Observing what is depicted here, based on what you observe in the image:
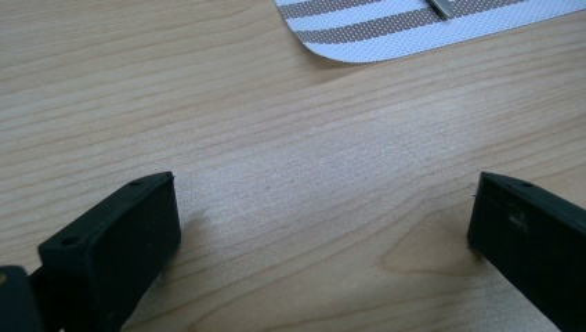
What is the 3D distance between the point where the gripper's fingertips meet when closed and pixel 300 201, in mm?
13

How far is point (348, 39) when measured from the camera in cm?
13.6

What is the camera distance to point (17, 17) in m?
0.143

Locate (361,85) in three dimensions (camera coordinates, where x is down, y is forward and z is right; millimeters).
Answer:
(-34, 127, 29)

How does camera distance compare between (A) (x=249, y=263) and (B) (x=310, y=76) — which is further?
(B) (x=310, y=76)

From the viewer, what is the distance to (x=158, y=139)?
11.5 centimetres

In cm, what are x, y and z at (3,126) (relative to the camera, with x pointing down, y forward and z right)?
(-1.6, 11.7, -11.3)

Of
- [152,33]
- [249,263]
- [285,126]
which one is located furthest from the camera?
[152,33]

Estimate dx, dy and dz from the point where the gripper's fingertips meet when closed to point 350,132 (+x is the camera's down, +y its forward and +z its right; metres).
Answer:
(-0.021, 0.003, 0.012)

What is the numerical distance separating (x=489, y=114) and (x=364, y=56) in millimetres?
57

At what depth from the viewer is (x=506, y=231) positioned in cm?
7.3

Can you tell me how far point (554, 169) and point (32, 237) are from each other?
18.5 centimetres

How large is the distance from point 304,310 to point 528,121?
11.4cm

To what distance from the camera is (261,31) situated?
0.461 feet

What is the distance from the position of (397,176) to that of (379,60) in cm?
5.5

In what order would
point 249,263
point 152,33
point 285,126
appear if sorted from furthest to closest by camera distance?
1. point 152,33
2. point 285,126
3. point 249,263

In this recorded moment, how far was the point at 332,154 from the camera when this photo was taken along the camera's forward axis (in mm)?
112

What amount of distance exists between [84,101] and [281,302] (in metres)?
0.111

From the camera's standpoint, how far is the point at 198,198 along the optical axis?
0.105m

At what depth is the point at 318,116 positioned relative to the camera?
0.392 ft

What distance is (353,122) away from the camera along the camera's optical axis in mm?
118

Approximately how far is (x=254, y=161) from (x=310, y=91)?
0.038 metres

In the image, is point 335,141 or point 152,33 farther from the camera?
point 152,33

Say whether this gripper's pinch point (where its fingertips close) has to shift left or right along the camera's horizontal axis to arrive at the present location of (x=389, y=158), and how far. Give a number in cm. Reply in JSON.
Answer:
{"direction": "right", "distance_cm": 2.6}

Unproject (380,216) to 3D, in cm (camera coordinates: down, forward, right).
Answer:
(1.7, 10.2, 3.0)

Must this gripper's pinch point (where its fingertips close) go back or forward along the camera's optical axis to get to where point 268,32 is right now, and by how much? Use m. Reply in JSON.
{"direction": "forward", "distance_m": 0.026}
